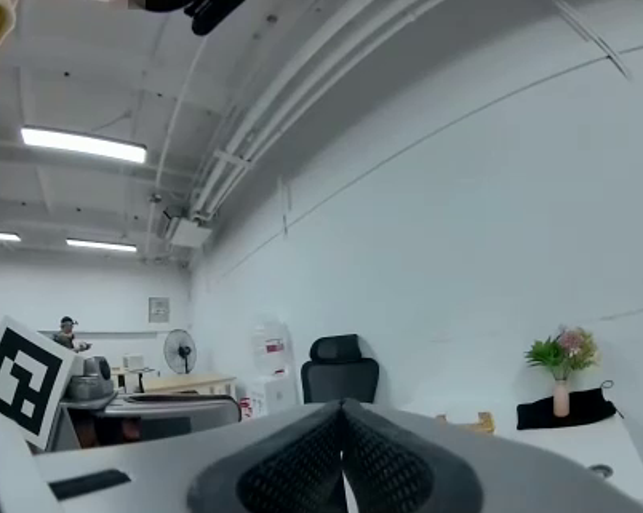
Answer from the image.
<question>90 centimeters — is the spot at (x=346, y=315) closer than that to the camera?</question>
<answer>No.</answer>
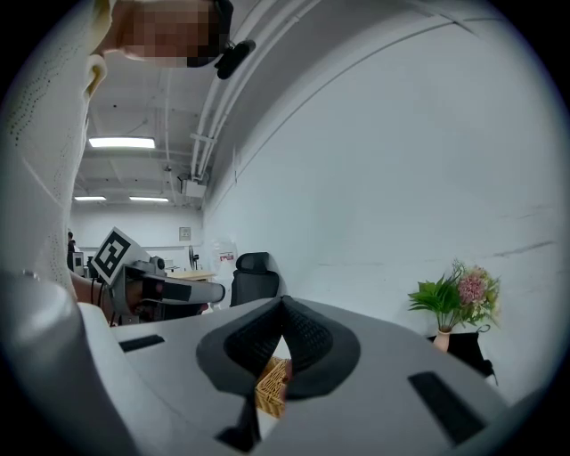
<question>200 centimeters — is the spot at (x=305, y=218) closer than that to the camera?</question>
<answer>Yes.</answer>
